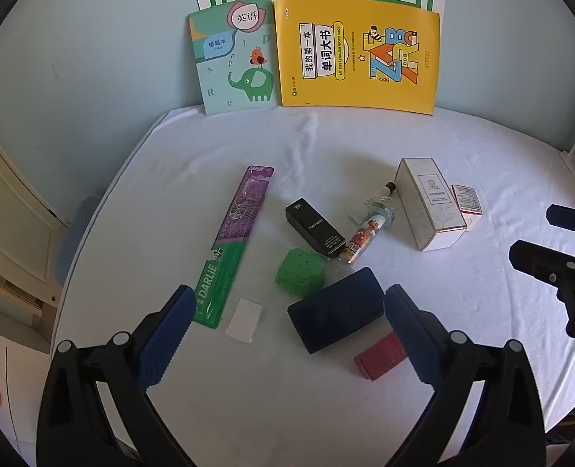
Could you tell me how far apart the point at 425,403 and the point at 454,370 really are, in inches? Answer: 8.0
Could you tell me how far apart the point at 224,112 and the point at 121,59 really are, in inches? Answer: 14.3
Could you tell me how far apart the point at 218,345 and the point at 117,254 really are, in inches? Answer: 8.9
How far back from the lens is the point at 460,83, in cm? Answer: 34.9
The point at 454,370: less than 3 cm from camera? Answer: no
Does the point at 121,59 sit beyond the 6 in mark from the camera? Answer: yes
